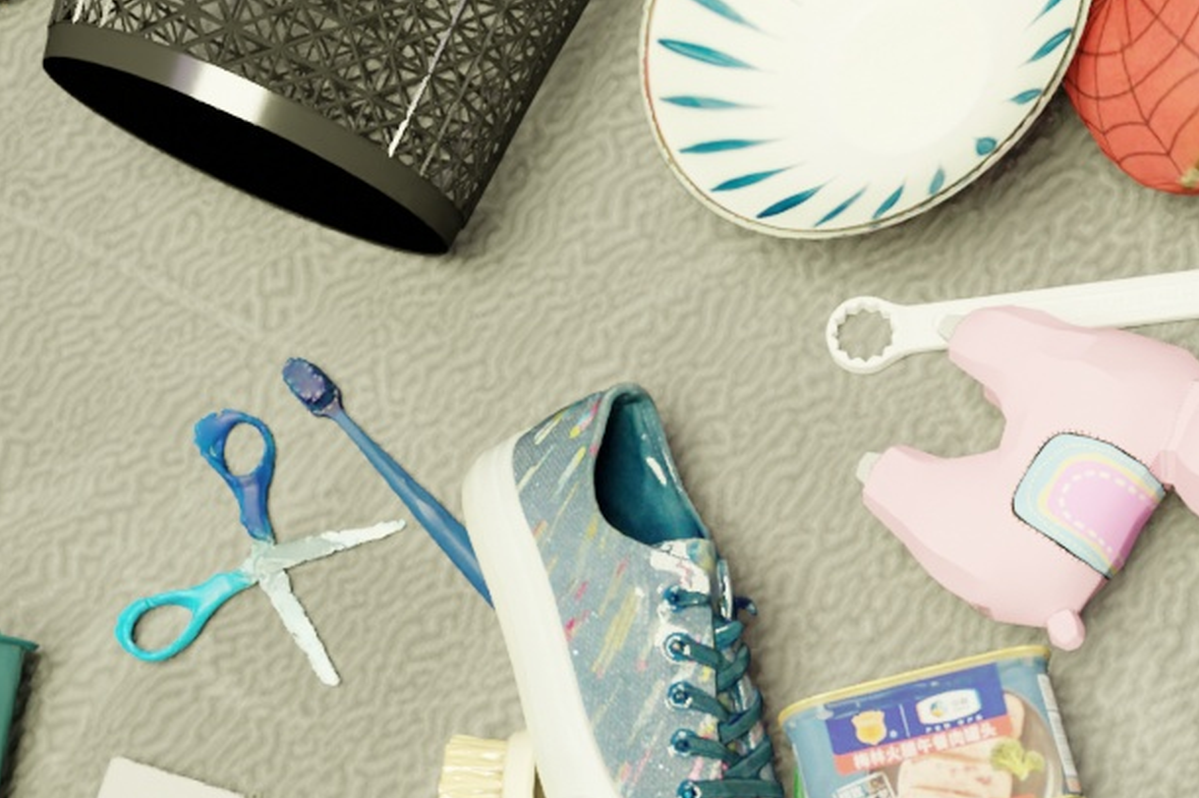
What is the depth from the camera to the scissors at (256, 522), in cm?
73.3
